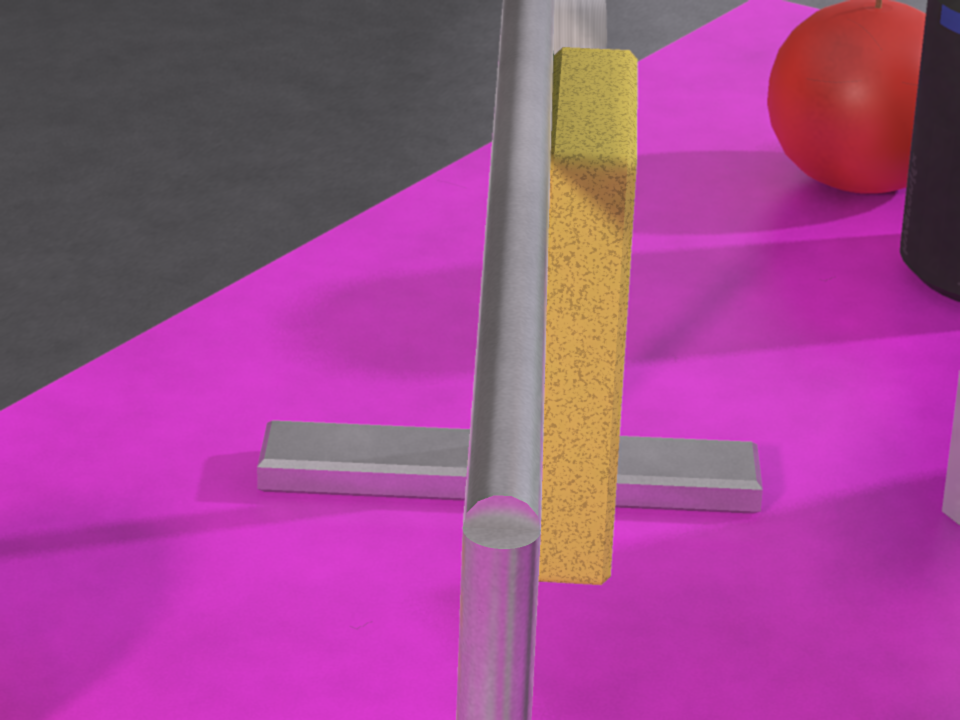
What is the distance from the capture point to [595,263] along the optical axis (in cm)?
58.6

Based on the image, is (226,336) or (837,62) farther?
(837,62)

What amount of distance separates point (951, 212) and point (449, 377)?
7.82 inches

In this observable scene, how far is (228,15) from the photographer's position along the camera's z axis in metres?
3.721

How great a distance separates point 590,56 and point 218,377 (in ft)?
1.133

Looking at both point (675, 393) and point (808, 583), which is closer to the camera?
point (808, 583)

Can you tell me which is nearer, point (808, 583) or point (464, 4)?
point (808, 583)

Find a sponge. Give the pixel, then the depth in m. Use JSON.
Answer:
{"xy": [586, 307], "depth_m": 0.591}

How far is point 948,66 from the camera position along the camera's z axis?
98.4 cm

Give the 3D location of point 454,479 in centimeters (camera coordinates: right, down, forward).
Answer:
(-0.8, 3.8, 86.9)

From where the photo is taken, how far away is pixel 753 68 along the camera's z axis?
1.233 meters

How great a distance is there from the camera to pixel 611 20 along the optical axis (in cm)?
375.4

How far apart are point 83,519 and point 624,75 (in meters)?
0.306

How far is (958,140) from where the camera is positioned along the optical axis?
3.246 ft

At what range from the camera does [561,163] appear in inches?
22.69

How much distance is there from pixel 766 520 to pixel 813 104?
0.255 m

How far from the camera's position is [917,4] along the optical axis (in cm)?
385.5

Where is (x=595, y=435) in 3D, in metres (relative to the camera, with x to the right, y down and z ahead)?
(0.025, 0.017, 0.604)
